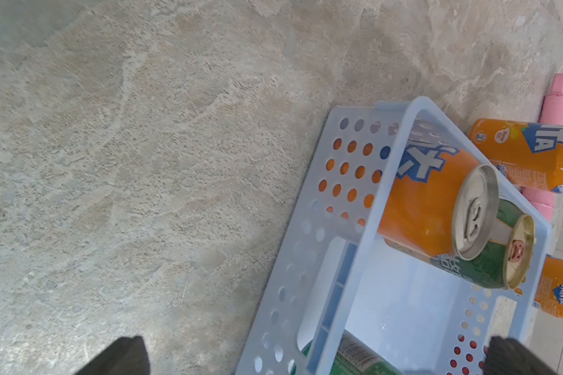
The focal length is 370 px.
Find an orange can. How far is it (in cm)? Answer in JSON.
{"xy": [543, 154], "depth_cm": 36.0}
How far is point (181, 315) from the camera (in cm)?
22.2
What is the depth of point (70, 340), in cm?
18.3
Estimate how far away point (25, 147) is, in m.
0.16
